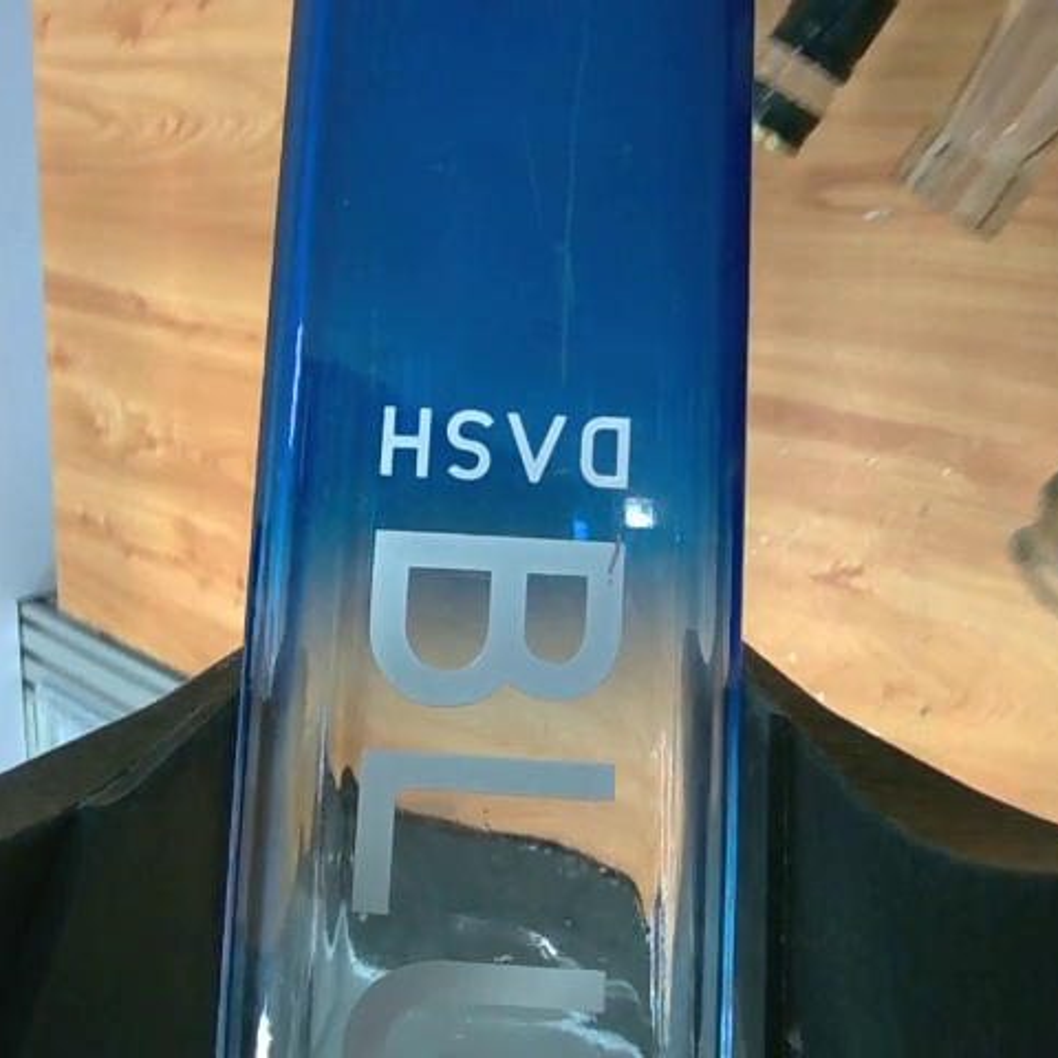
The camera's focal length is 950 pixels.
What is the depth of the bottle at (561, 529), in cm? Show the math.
Real size ≈ 5.4 cm
Edge pixels: (254, 524), (739, 533)
Size in the image = √((739 - 254)² + (533 - 524)²) = 485 px
Distance from the camera = focal length × real size / size in the image = 950 × 5.4 / 485 = 10.6 cm
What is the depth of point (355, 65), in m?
0.110
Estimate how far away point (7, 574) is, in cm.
77.6
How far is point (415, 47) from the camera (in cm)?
11.1
